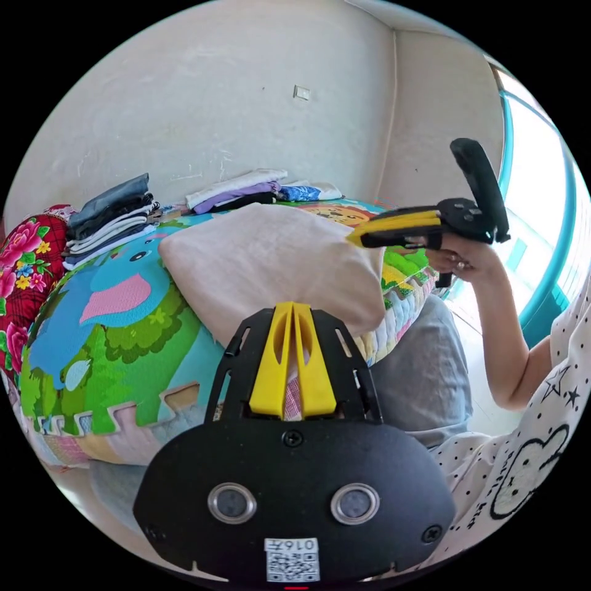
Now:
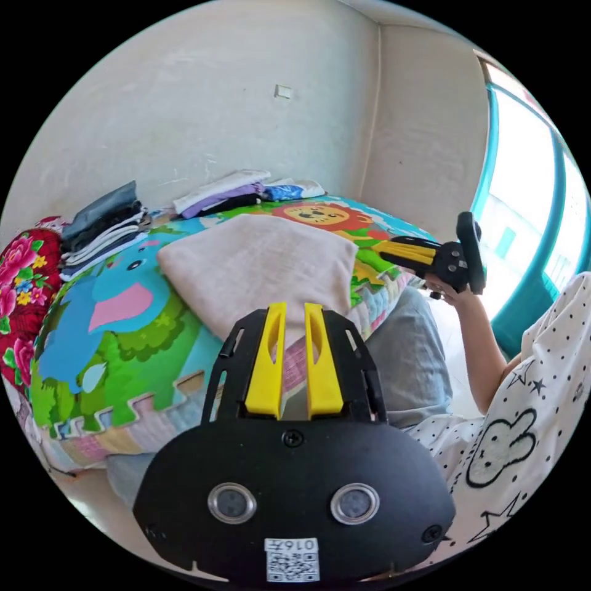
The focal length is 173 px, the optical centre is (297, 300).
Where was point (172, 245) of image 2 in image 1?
[175, 235]
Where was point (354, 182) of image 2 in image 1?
[371, 188]
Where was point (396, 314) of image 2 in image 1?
[419, 323]
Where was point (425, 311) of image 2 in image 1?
[449, 321]
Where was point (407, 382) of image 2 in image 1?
[428, 399]
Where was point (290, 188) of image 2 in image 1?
[306, 189]
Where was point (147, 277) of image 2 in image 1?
[148, 269]
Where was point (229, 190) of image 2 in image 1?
[244, 187]
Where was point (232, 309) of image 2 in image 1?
[239, 307]
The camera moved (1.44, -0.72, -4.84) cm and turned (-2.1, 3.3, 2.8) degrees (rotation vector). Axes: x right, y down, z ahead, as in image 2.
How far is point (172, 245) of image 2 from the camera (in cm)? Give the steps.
In image 1: (175, 235)
Lens distortion: too large to triangulate
Depth ≈ 32.3 cm
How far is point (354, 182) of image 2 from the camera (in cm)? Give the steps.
In image 1: (371, 188)
Lens distortion: too large to triangulate
Depth ≈ 153.8 cm
